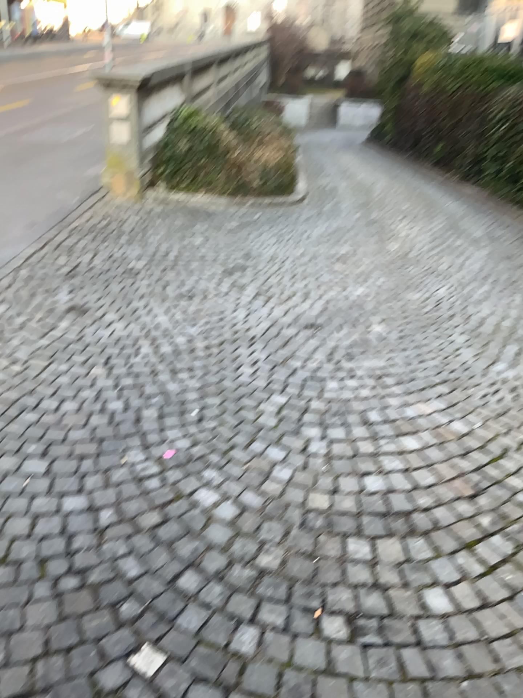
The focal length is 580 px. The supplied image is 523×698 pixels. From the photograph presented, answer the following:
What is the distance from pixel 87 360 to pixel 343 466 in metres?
1.36

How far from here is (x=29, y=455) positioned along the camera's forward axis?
2.24 m

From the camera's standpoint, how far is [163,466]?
7.28ft

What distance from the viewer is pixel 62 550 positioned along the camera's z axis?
1.85 m

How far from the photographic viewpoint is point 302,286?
3855 mm

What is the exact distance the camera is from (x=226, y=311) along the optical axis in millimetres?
3426

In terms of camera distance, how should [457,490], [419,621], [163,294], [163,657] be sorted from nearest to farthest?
[163,657]
[419,621]
[457,490]
[163,294]

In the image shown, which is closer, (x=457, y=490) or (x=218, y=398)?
(x=457, y=490)

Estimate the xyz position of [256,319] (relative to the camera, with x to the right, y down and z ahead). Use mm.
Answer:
(-25, -130, 3361)

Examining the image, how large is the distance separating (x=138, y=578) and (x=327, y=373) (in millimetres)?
1409

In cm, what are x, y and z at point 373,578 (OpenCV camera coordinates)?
(35, 74, 181)

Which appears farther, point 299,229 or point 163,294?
point 299,229

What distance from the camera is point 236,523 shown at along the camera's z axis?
1.99 m

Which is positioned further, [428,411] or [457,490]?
[428,411]

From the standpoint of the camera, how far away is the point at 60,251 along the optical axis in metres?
4.01

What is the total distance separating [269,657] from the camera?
1546 millimetres

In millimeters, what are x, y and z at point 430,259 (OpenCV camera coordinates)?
(1335, -646, 4555)

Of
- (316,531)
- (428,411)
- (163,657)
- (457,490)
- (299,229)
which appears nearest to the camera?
(163,657)

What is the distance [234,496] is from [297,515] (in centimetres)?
24

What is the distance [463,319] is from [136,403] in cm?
209

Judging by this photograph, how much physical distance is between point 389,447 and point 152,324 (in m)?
1.49

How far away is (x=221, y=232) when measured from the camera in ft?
15.0

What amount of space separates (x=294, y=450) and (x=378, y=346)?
1033 mm
